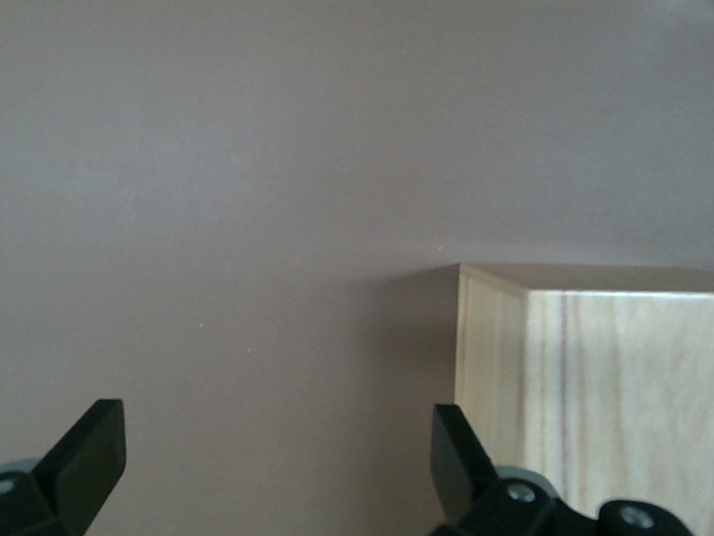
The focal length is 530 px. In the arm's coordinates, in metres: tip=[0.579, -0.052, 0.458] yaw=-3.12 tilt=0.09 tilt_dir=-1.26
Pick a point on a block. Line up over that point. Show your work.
Block: pixel (597, 373)
Spot straight below the gripper: (314, 287)
Gap right in the image ≈ 0.230 m
Gap up in the image ≈ -0.052 m
Image right, in the arm's axes = (cos(yaw), sin(yaw)) = (cos(-3.12), sin(-3.12)) = (-1.000, -0.022)
Image up, in the arm's axes = (-sin(yaw), cos(yaw)) = (0.022, -1.000)
Move = gap right · image right + gap up · image up = 0.230 · (-1.000, -0.022) + (-0.052) · (0.022, -1.000) = (-0.231, 0.047) m
Target = tip + move = (0.579, -0.052) + (-0.231, 0.047) = (0.348, -0.005) m
Distance to move = √((-0.231)² + 0.047²) = 0.236 m
Lined up to begin with (within 0.02 m)? 0.236 ≥ 0.02, so no
